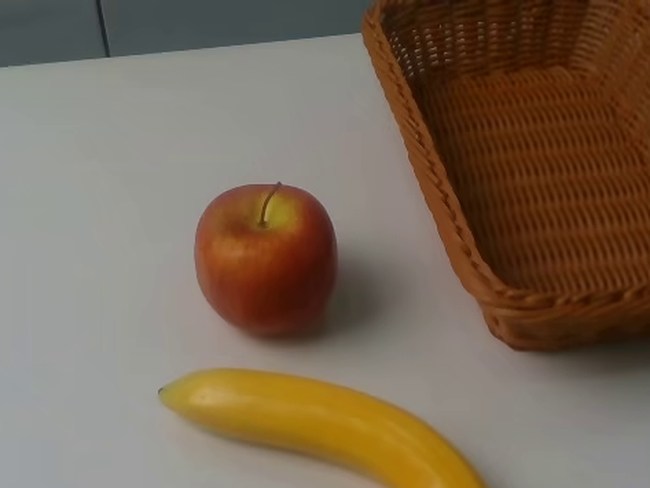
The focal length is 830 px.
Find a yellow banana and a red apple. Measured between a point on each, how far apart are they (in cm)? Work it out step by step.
Yellow banana: pixel (360, 444), depth ≈ 40.8 cm
Red apple: pixel (267, 261), depth ≈ 43.0 cm
Offset across the image ≈ 10.2 cm
Depth offset = 43.0 - 40.8 = 2.2 cm
Distance = sqrt(offset across the image^2 + depth offset^2) = sqrt(10.2^2 + 2.2^2) = 10.4 cm
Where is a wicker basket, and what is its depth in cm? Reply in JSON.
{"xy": [532, 165], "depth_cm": 54.9}
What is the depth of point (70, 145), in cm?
59.3
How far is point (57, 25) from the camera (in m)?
0.716
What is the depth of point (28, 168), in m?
0.578
